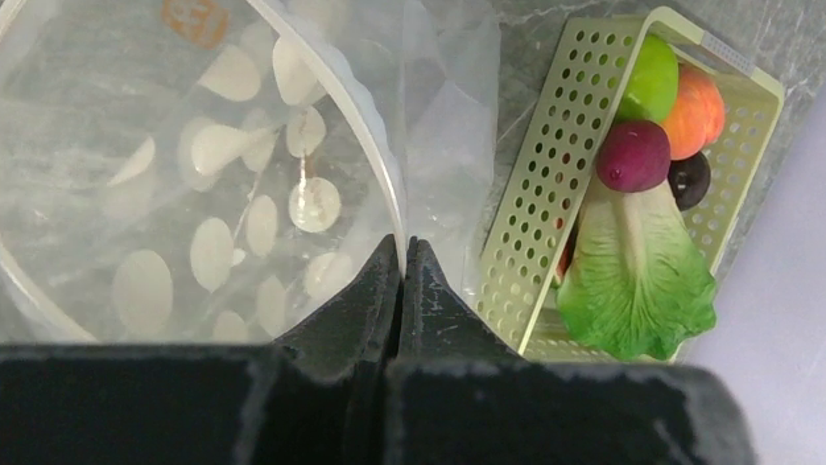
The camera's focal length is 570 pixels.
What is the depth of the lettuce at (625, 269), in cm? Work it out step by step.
Real size ≈ 11.0 cm
Opposite edges: (571, 266), (710, 274)
Size in pixels = √((710 − 571)² + (274 − 266)²) = 139 px
Depth = focal length × real size ÷ size in pixels = 570 × 11.0 ÷ 139 = 45.1 cm
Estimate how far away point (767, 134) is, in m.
0.49
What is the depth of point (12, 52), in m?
0.28
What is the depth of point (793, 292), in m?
0.70
